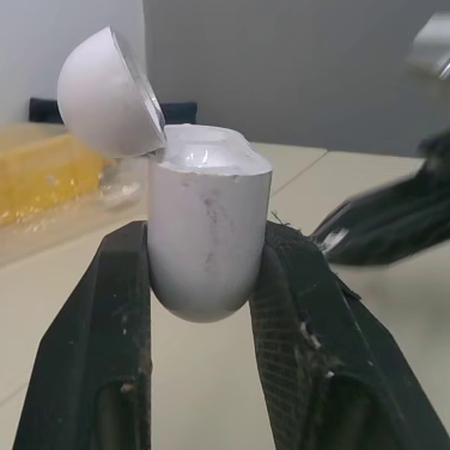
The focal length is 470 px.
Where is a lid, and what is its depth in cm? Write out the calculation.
Location: (107, 99)
Endpoints: (78, 46), (133, 155)
Size in pixels = sqrt((133 - 78)^2 + (155 - 46)^2) = 122 px
Actual size ≈ 2.0 cm
Distance from the camera = focal length * actual size / size in pixels = 470 * 2.0 / 122 = 7.7 cm
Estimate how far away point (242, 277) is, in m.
0.080
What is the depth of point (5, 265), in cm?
37.8
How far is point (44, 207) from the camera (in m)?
0.485
